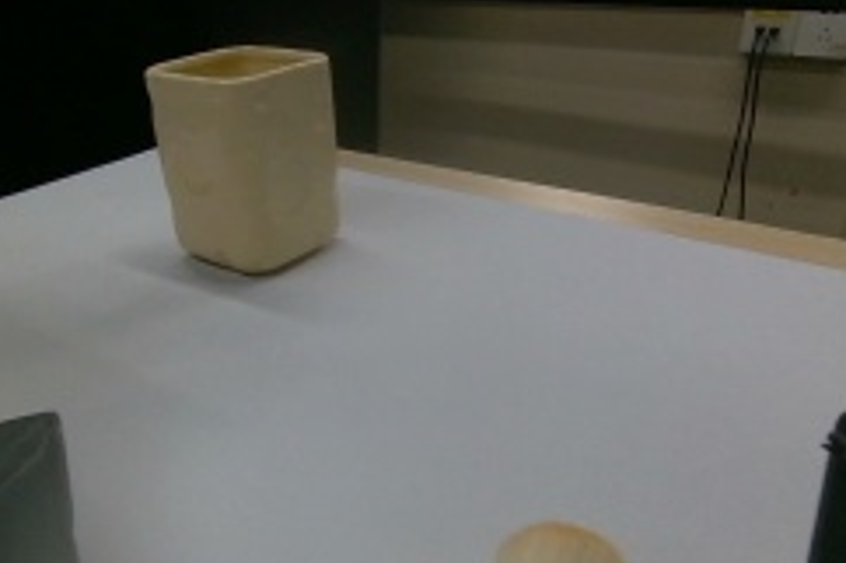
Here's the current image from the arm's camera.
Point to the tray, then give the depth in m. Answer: Tray not visible
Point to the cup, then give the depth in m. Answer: x=246, y=155, 0.39 m
